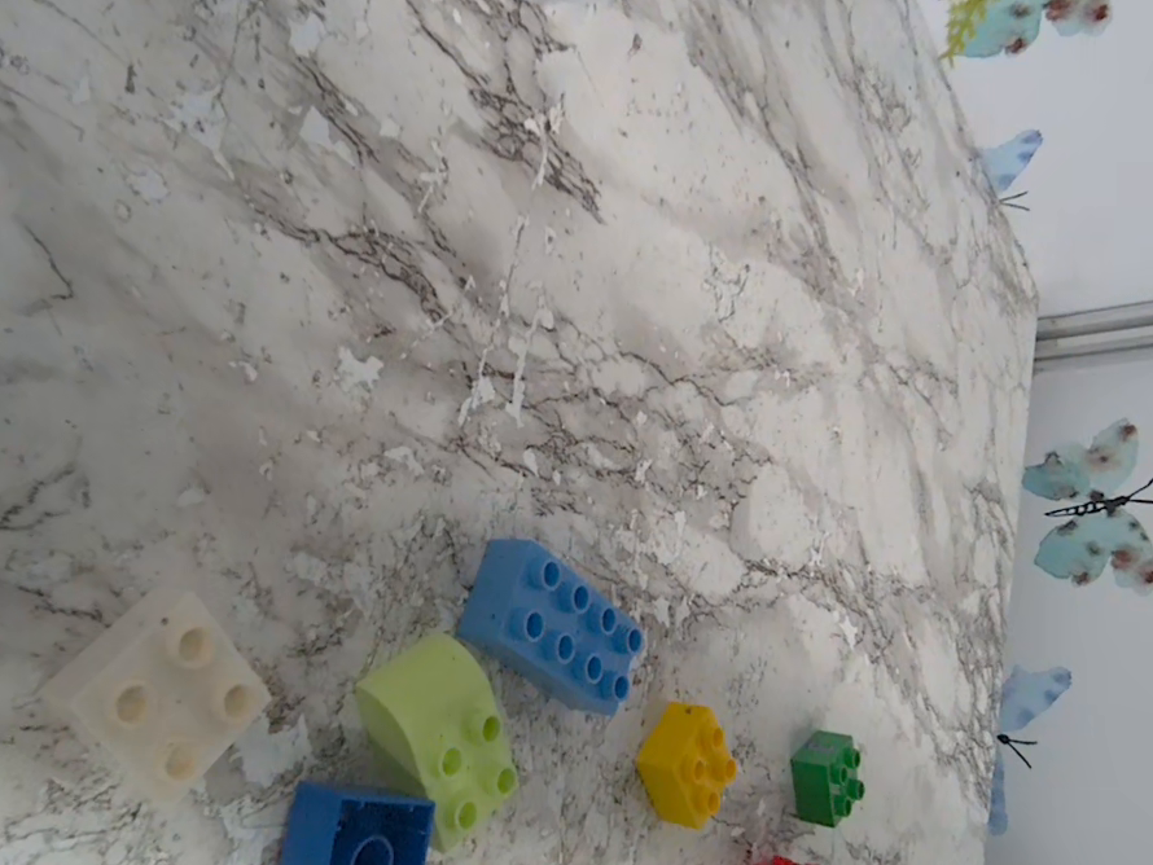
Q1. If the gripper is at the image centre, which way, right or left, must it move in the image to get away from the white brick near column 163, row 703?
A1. Right

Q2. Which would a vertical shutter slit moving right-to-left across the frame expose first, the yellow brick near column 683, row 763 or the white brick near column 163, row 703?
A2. The yellow brick

